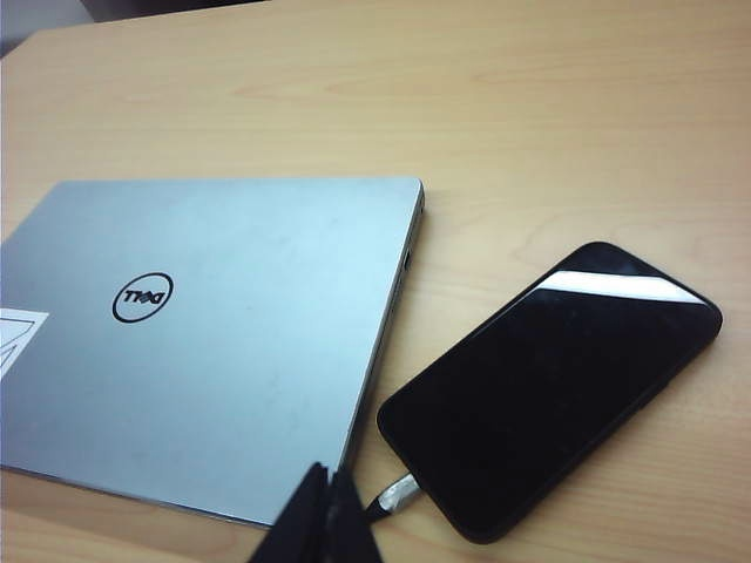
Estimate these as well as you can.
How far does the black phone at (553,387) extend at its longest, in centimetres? 16.4
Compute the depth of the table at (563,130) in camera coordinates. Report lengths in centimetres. 38.8
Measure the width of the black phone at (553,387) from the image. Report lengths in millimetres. 81
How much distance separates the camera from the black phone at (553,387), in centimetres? 24.8
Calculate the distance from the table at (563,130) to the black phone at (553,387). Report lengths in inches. 8.5
